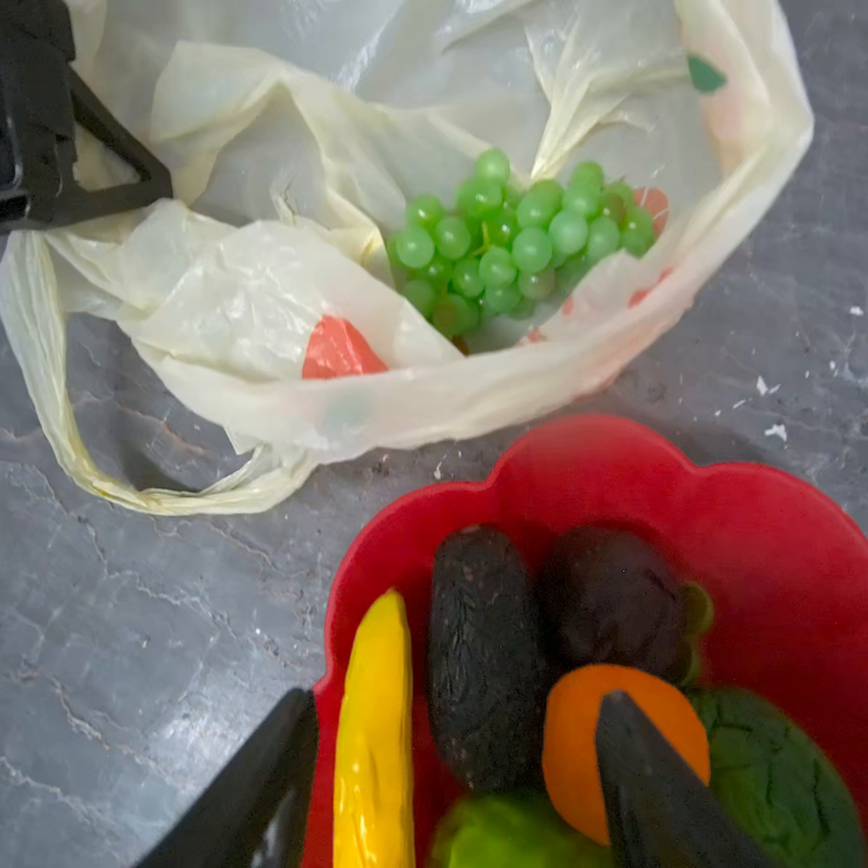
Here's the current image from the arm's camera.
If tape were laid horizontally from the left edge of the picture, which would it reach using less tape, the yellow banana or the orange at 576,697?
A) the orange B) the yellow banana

B)

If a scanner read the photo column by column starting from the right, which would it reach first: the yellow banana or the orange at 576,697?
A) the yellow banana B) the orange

B)

